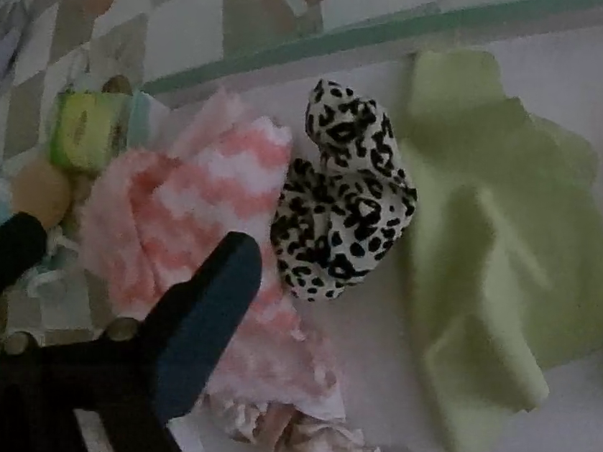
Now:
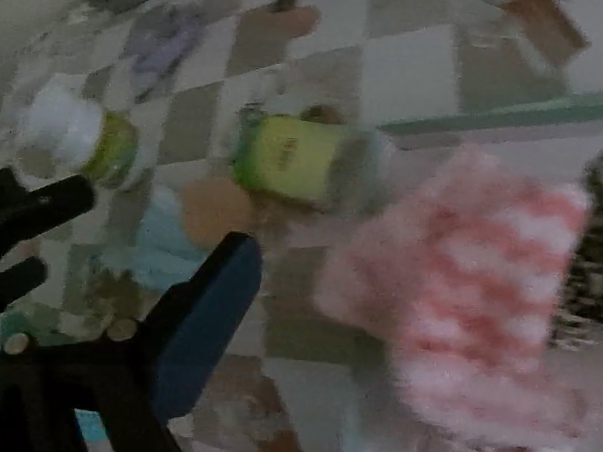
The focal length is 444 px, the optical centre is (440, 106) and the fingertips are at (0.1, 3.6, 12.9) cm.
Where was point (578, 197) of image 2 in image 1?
[271, 131]
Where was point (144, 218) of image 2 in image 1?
out of view
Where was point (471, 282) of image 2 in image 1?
[187, 229]
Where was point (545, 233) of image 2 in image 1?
[238, 172]
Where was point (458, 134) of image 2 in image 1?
[212, 85]
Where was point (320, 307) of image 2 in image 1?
[86, 267]
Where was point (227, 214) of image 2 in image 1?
[46, 196]
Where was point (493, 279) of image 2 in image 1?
[197, 223]
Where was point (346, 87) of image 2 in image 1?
[134, 55]
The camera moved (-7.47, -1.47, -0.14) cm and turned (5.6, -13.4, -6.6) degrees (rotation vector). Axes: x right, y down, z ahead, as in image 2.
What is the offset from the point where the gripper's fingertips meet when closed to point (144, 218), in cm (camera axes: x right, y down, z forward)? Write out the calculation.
Same point in image 1: out of view, so can't triangulate
Depth by eye ≈ 25.7 cm
Right of the camera ≈ -21.0 cm
Down from the camera ≈ 8.0 cm
From the fingertips = (right, down, depth) - fingertips = (-21.0, 8.0, 25.7) - (0.1, 3.6, 12.9) = (-21.1, 4.4, 12.8) cm
If I closed now, would that point be between the fingertips? no
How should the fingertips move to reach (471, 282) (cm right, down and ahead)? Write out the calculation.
Same point in image 1: (187, 229)
Lens distortion: too large to triangulate
Depth by eye ≈ 14.9 cm
Right of the camera ≈ 1.1 cm
Down from the camera ≈ 6.3 cm
From the fingertips = (right, down, depth) - fingertips = (1.1, 6.3, 14.9) - (0.1, 3.6, 12.9) = (1.0, 2.7, 2.0) cm
If I closed now, would that point be between the fingertips? no
